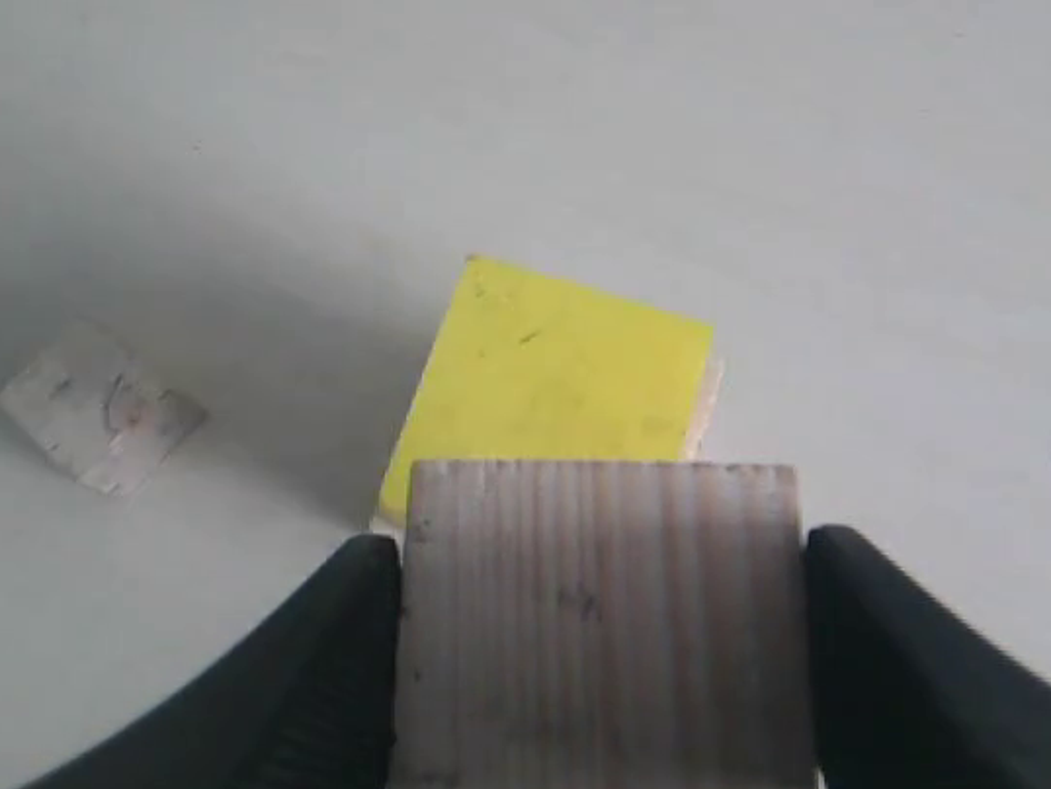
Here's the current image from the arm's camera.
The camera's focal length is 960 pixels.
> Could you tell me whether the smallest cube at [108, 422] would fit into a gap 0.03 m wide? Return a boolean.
False
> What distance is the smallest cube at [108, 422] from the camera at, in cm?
Roughly 30.9 cm.
